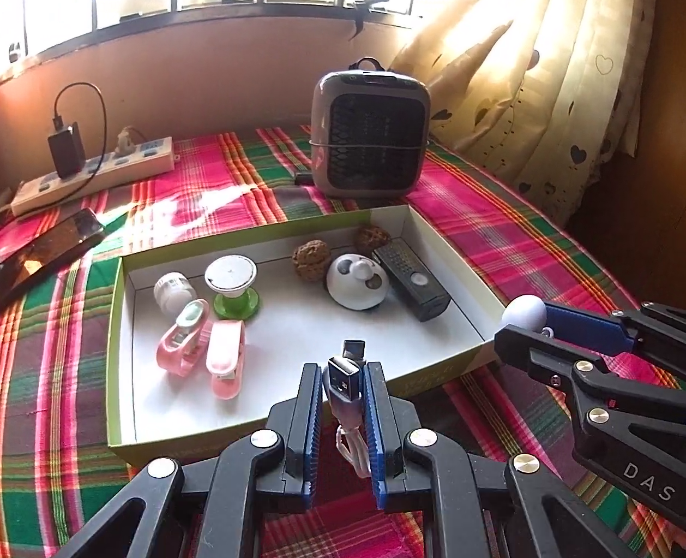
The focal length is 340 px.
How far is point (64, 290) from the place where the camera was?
217 millimetres

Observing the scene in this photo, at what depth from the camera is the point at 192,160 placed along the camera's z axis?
0.404m

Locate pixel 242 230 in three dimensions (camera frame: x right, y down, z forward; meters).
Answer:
(-0.073, -0.035, 0.237)

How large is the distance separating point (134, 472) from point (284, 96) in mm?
563

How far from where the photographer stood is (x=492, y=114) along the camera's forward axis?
54.3 centimetres

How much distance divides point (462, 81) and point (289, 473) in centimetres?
60.1

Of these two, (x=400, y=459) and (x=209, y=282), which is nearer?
(x=400, y=459)

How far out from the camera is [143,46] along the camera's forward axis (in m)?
0.360

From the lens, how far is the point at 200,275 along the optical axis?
24.3 centimetres

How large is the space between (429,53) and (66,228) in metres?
0.594

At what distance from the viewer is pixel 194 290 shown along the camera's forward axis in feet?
0.764

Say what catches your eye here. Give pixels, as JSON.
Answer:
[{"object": "USB cable", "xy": [344, 390]}]

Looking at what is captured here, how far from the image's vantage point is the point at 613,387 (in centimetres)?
8.2

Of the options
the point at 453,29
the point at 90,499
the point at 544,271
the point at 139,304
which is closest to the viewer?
the point at 90,499

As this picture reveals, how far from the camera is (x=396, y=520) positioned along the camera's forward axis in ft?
0.448

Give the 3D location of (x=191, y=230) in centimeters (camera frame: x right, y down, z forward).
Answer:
(-14.1, -4.6, 28.8)

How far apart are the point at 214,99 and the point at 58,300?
0.408m

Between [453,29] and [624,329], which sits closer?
[624,329]
